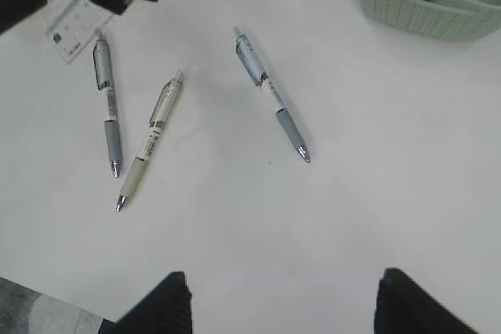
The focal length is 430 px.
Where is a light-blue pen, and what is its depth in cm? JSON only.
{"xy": [244, 50], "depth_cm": 42.2}
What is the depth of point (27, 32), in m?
0.46
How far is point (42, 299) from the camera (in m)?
1.35
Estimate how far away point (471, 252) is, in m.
0.39
